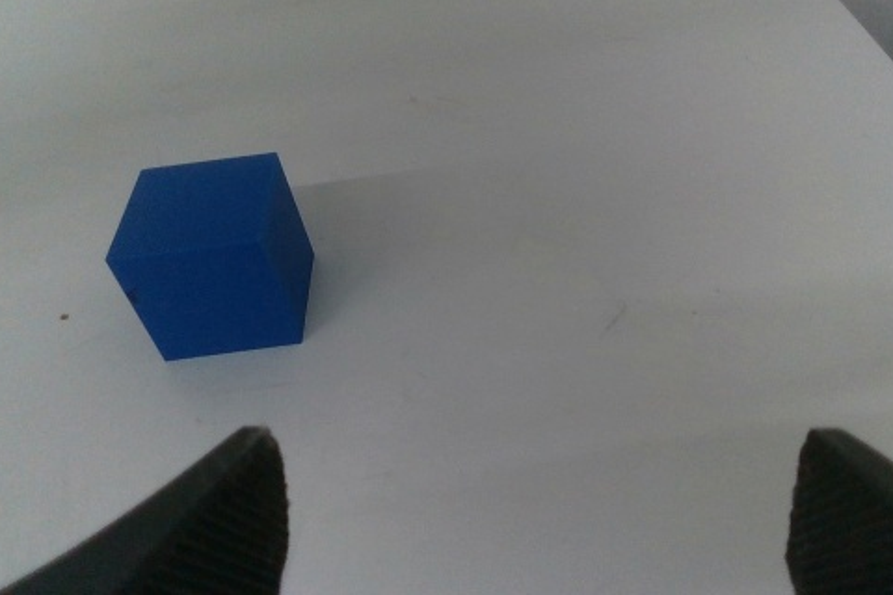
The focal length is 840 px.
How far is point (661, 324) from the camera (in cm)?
30.0
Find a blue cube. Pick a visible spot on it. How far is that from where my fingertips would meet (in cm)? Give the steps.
Where the fingertips would meet: pixel (544, 482), depth ≈ 11.9 cm
Blue cube: pixel (209, 259), depth ≈ 27.9 cm
Forward = object depth − fingertip depth = 27.9 − 11.9 = 16.0 cm
Right of the fingertips ≈ -10.2 cm
Down from the fingertips ≈ -3.1 cm
Distance = √(forward² + right² + down²) = √(16.0² + (-10.2)² + (-3.1)²) = 19.2 cm
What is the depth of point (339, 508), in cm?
25.8
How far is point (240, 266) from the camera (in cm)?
28.3
